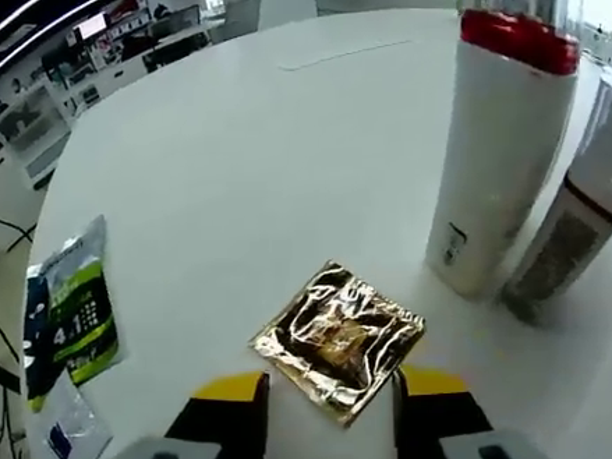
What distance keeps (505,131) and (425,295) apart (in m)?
0.096

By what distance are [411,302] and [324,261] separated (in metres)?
0.055

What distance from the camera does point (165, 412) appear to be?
119 millimetres

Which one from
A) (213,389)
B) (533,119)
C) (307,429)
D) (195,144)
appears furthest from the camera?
(195,144)

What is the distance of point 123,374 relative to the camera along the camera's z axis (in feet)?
0.441

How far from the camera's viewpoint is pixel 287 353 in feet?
0.438

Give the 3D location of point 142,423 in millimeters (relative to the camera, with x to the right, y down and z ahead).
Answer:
(-89, 103, 114)

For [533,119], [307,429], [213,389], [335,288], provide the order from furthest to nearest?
[335,288] > [307,429] > [213,389] > [533,119]

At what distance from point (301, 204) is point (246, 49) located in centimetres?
63.7

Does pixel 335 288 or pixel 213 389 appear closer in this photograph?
pixel 213 389

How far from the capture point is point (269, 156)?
253 millimetres

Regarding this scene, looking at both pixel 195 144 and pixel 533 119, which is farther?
pixel 195 144

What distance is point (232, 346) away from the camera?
0.463 feet

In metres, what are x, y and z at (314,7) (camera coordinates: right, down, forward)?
(0.066, -2.261, 2.374)

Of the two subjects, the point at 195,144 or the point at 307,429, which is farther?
the point at 195,144

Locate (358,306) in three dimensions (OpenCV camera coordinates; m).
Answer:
(0.027, 0.039, 0.145)

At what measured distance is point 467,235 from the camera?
0.366ft

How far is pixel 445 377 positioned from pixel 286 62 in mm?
533

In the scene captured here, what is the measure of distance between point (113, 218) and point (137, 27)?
5.246 metres

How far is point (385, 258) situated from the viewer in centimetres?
16.3

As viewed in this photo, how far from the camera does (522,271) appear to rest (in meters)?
0.106

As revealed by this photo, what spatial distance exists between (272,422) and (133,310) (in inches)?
4.60

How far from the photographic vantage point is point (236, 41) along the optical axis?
787mm
